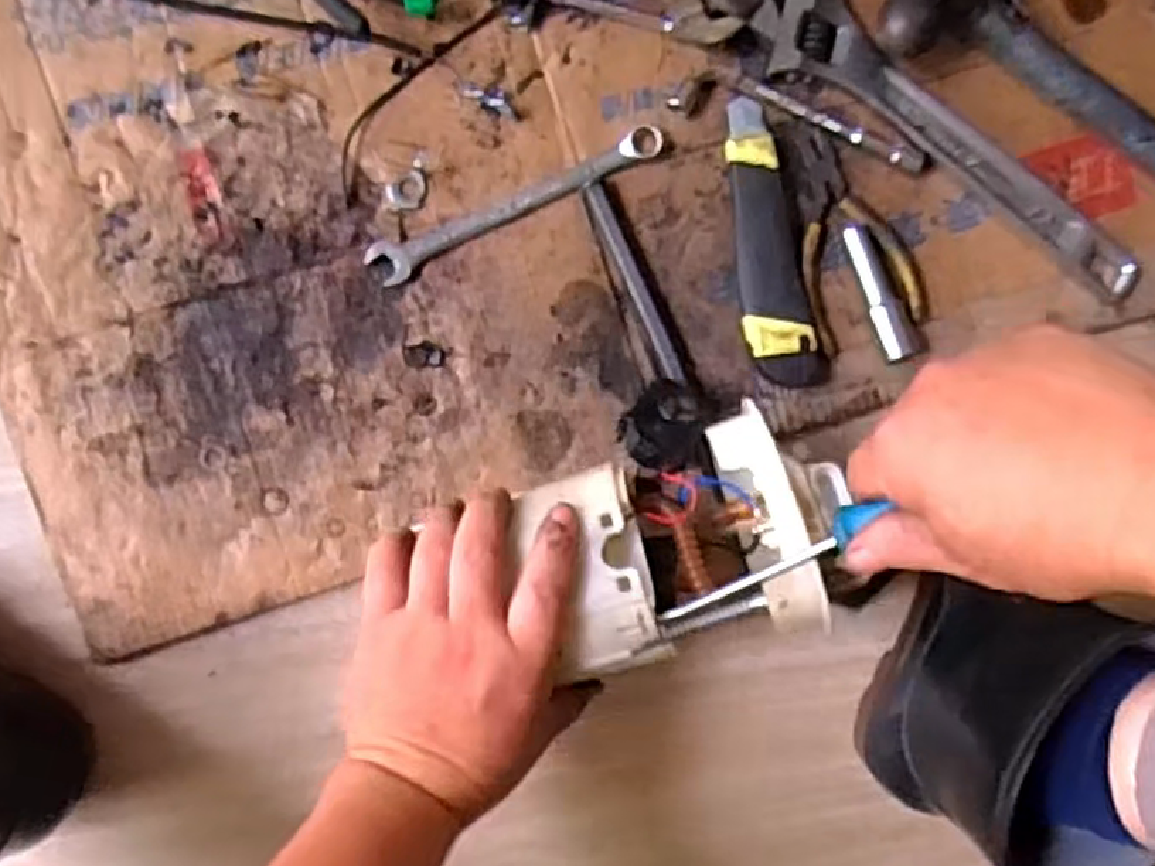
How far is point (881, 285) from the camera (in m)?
0.575
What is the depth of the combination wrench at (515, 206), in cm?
56.7
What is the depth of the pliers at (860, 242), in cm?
58.7
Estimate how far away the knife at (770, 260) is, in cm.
57.4
